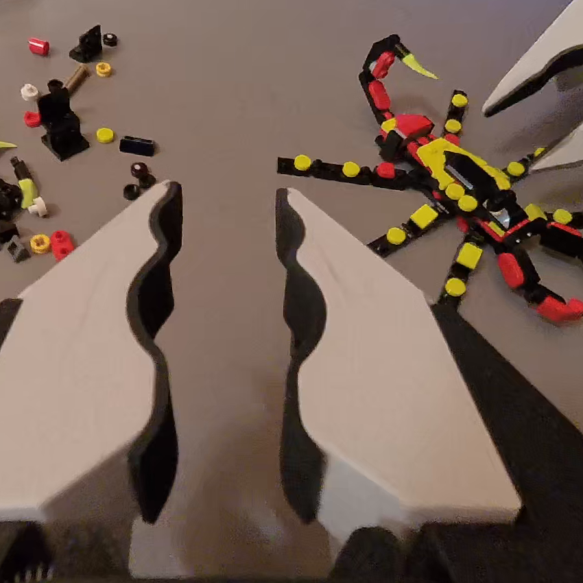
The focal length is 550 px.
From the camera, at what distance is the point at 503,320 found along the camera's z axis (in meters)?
0.251

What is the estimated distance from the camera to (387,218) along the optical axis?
26.8 centimetres

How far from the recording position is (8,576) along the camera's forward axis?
5.8 cm

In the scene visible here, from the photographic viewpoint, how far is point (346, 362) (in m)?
0.086

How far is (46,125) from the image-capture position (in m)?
0.247

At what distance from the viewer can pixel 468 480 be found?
7.1 cm

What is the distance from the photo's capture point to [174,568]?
0.175 metres

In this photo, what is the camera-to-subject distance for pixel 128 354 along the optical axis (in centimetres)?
8.3
